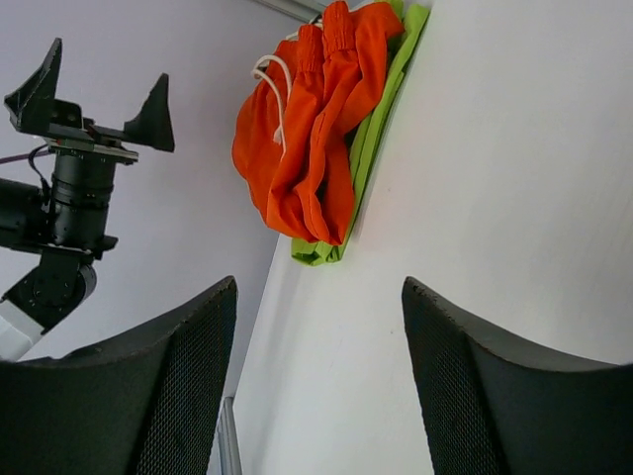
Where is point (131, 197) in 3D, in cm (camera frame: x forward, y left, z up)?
(61.6, 32.2, 6.9)

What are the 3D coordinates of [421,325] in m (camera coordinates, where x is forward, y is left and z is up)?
(0.120, -0.033, -0.028)

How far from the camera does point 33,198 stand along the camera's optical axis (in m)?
0.394

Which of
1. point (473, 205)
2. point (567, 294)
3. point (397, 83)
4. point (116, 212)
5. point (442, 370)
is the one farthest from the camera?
point (116, 212)

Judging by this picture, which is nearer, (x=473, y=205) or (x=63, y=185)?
(x=473, y=205)

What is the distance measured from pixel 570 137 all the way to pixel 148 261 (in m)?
0.642

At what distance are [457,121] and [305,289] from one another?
1.014ft

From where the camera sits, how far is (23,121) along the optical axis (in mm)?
319

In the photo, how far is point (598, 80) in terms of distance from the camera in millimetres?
194

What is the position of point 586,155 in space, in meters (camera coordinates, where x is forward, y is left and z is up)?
(0.191, -0.141, 0.044)

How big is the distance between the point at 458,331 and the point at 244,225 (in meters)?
0.629

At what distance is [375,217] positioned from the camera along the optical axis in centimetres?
38.0

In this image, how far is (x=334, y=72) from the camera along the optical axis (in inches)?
14.95

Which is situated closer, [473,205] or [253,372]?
[473,205]

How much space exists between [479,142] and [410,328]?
7.41 inches

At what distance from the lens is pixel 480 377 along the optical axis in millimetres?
78

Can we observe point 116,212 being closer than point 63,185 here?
No

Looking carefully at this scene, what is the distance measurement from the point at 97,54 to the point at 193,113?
0.521 feet

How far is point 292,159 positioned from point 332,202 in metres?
0.066

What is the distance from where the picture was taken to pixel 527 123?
23.0 cm

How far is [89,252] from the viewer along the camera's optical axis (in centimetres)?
41.4

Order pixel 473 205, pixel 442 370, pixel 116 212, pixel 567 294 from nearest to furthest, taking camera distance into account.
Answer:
pixel 442 370 → pixel 567 294 → pixel 473 205 → pixel 116 212

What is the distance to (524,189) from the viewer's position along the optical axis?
22.2cm
